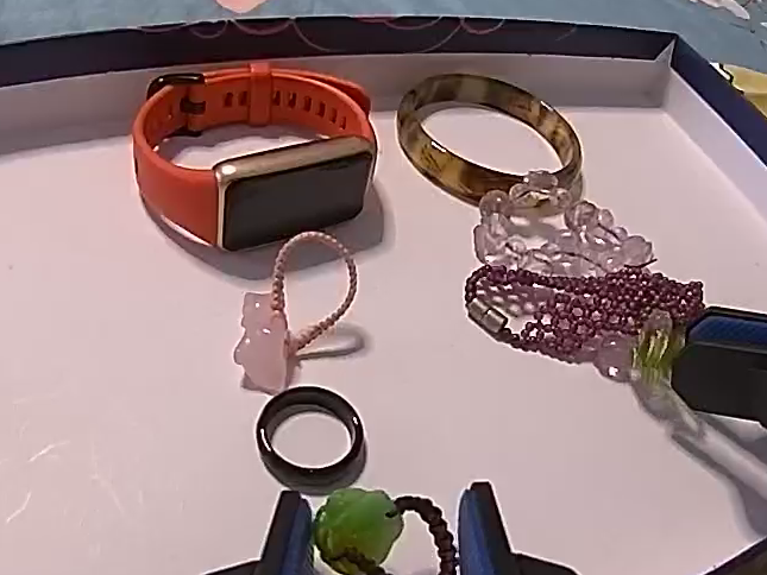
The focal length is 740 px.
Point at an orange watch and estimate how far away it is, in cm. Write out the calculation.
Pixel: (271, 194)
Opposite edges: (136, 171), (374, 139)
Size in pixels = √((374 - 136)² + (171 - 139)²) = 240 px
Actual size ≈ 6.1 cm
Depth = focal length · actual size / size in pixels = 740 · 6.1 / 240 = 18.8 cm
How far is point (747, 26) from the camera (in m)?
0.670
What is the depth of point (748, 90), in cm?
31.3
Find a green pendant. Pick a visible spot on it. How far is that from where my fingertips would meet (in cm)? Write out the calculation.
Where the fingertips would meet: at (382, 516), depth ≈ 13.1 cm
Green pendant: at (358, 526), depth ≈ 11.8 cm
Ahead = object depth - fingertip depth = 11.8 - 13.1 = -1.3 cm
Right of the fingertips ≈ -0.4 cm
Down from the fingertips ≈ -0.1 cm
Straight-line distance = √(ahead² + right² + down²) = √((-1.3)² + (-0.4)² + (-0.1)²) = 1.4 cm
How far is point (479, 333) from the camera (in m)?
0.184
